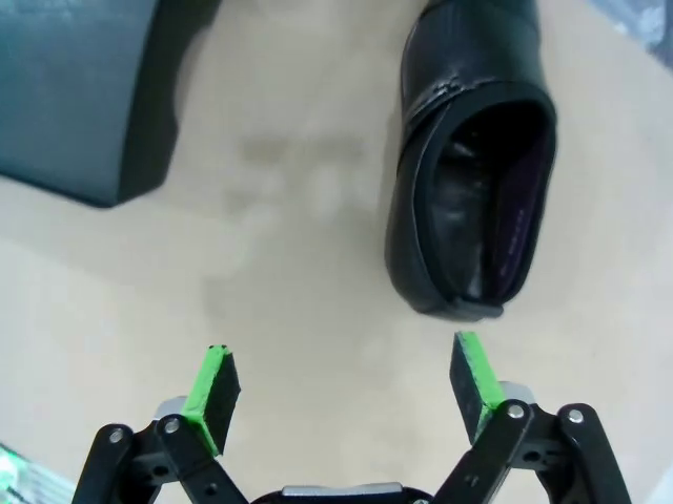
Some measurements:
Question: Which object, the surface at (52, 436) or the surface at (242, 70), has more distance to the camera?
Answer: the surface at (52, 436)

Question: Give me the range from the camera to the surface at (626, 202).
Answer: 265 millimetres

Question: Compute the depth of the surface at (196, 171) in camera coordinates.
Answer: 243 millimetres

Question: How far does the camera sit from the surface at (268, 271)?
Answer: 257 millimetres

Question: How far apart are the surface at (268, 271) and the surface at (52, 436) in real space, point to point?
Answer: 285 millimetres

